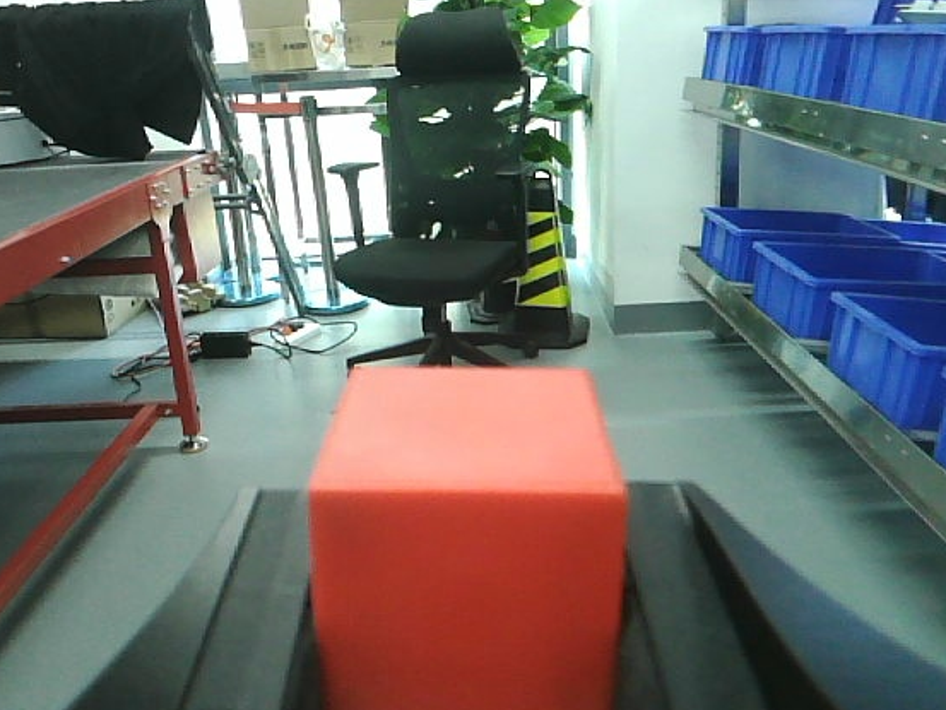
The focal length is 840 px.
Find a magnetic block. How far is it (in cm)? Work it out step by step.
Location: (469, 597)
Endpoints: (310, 555), (625, 555)
Apparent size = 625 - 310 = 315 px
Physical size ≈ 3.1 cm
Depth = focal length × physical size / apparent size = 840 × 3.1 / 315 = 8.3 cm
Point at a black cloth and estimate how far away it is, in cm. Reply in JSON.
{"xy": [82, 72], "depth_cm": 233.8}
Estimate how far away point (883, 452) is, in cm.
150.3
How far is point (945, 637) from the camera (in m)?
1.506
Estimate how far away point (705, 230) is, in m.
2.620
